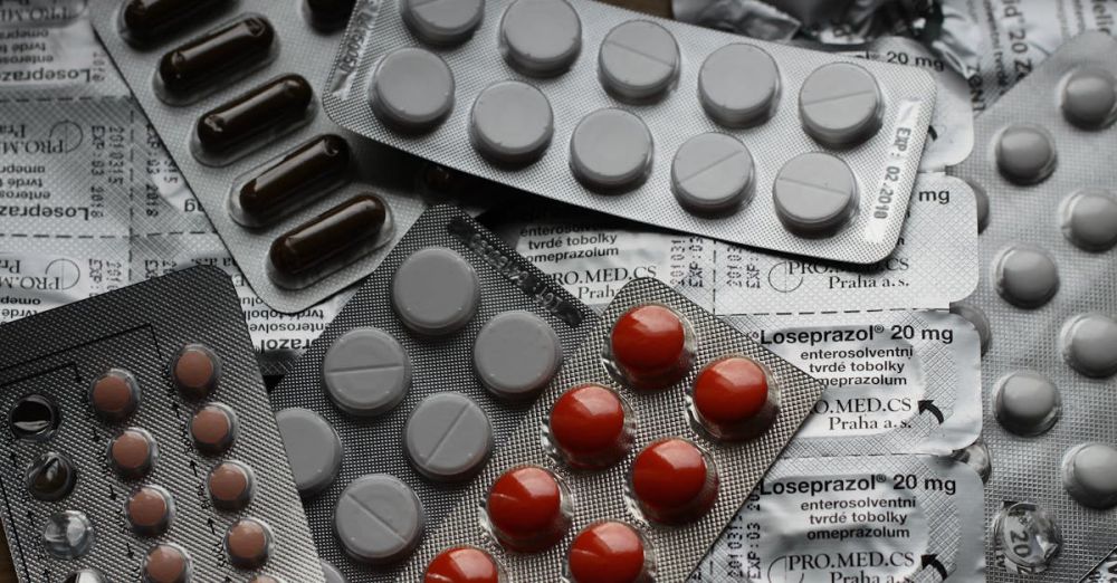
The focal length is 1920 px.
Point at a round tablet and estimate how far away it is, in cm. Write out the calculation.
Position in the image: (379, 519)
Edge pixels: (355, 479), (401, 557)
Size in the image = √((401 - 355)² + (557 - 479)²) = 91 px
True size ≈ 1.3 cm
Depth = focal length · true size / size in the image = 1920 · 1.3 / 91 = 27.4 cm
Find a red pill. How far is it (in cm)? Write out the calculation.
Position in the image: (527, 509)
Edge pixels: (516, 468), (538, 551)
Size in the image = √((538 - 516)² + (551 - 468)²) = 86 px
True size ≈ 1.2 cm
Depth = focal length · true size / size in the image = 1920 · 1.2 / 86 = 26.8 cm
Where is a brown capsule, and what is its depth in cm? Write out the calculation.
Position in the image: (328, 240)
Edge pixels: (269, 274), (387, 207)
Size in the image = √((387 - 269)² + (274 - 207)²) = 136 px
True size ≈ 2.0 cm
Depth = focal length · true size / size in the image = 1920 · 2.0 / 136 = 28.2 cm
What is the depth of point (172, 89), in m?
0.287
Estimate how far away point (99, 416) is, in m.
0.271
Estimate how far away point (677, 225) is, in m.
0.278
